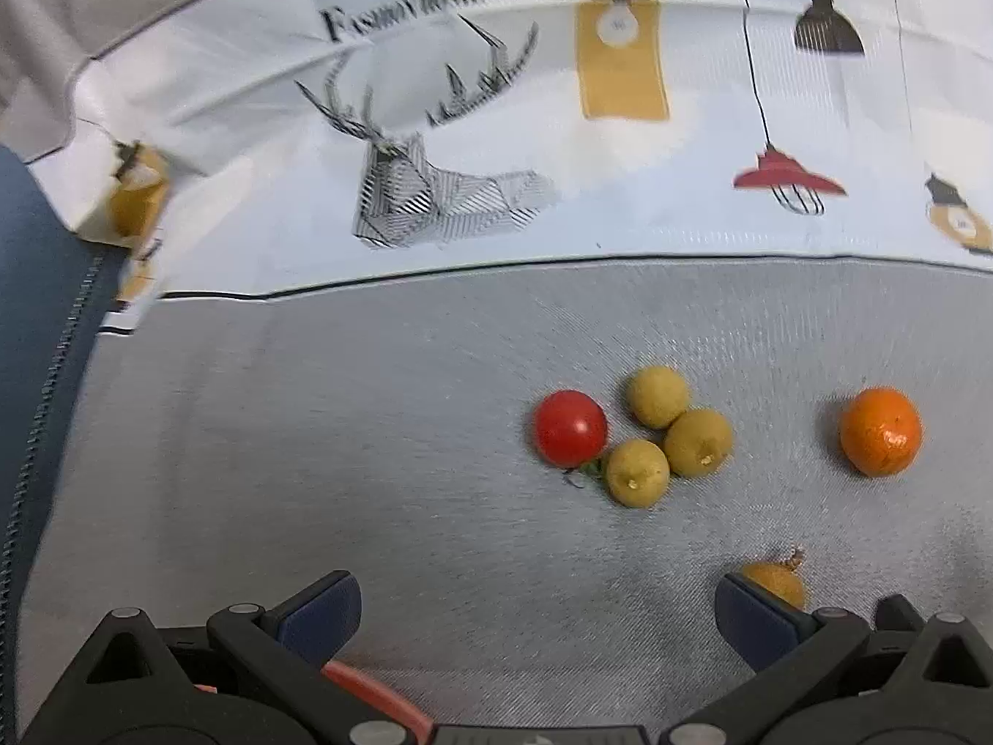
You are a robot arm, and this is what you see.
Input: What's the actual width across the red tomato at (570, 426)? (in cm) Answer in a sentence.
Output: To fit around the red tomato at (570, 426), the fingers should spread 3 centimeters.
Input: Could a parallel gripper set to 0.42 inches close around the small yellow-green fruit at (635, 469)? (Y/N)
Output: N
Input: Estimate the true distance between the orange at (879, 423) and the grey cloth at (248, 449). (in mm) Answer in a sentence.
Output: From the orange at (879, 423) to the grey cloth at (248, 449) it is 290 millimeters.
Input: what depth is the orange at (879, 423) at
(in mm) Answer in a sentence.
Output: From the lens, the orange at (879, 423) is about 196 millimeters away.
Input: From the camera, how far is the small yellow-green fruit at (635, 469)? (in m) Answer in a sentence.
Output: In this image, the depth of the small yellow-green fruit at (635, 469) is roughly 0.21 meters.
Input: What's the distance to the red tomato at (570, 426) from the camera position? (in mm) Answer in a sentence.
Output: Measured from the camera, the red tomato at (570, 426) is 218 millimeters away.
